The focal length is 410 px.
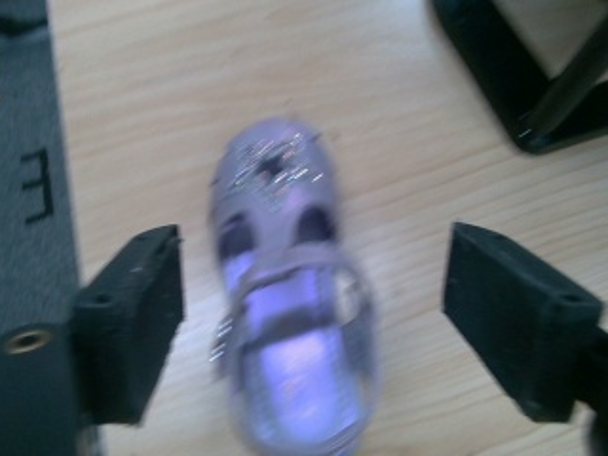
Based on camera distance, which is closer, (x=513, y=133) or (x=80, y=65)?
(x=513, y=133)

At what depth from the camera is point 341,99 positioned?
272 millimetres

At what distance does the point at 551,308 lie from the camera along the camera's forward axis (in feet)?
0.230

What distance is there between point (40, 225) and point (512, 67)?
1061 mm

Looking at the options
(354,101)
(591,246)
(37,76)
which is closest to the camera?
(591,246)

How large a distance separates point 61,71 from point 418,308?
29.1 cm

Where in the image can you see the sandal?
(285,293)

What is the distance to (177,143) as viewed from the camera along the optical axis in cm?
26.2

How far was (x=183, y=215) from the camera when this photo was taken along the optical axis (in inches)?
9.54

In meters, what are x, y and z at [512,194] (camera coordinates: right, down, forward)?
(0.118, -0.019, 0.244)

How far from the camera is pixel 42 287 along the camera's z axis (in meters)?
0.912

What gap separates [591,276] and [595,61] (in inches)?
4.18

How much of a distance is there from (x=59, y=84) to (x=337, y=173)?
210 mm

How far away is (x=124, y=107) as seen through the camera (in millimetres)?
274

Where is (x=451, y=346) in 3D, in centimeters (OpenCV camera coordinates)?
(7.3, 6.0, 21.3)

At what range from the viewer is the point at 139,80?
0.924 feet

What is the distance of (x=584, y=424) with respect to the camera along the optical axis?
198 mm

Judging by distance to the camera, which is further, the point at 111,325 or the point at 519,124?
the point at 519,124
